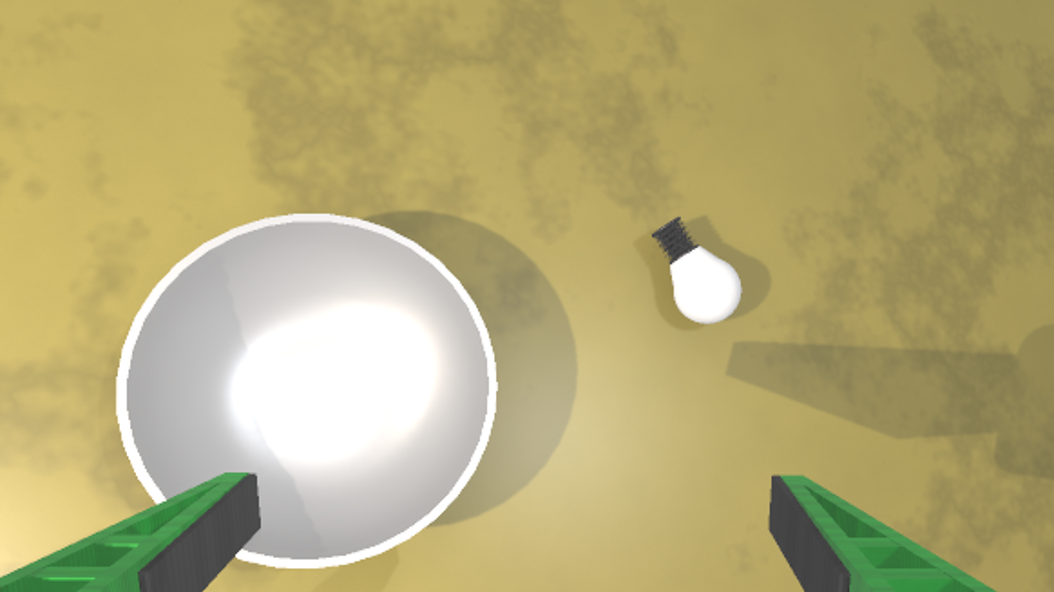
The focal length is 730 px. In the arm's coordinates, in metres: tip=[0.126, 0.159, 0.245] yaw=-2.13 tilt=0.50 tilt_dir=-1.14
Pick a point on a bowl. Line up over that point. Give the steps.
Bowl: at (310, 384)
Spot straight below the gripper: (430, 495)
Gap right in the image ~ -0.047 m
Gap up in the image ~ 0.045 m
Image right, in the arm's axes = (cos(yaw), sin(yaw)) = (cos(-2.13), sin(-2.13)) = (-0.531, -0.848)
Image up, in the arm's axes = (-sin(yaw), cos(yaw)) = (0.848, -0.531)
Move = gap right * image right + gap up * image up = -0.047 * (-0.531, -0.848) + 0.045 * (0.848, -0.531) = (0.063, 0.016) m
New position = tip + move = (0.126, 0.159) + (0.063, 0.016) = (0.189, 0.175) m
Length of the move = sqrt(0.063**2 + 0.016**2) = 0.065 m
Lined up before moving (within 0.02 m)? 0.065 >= 0.02, so no
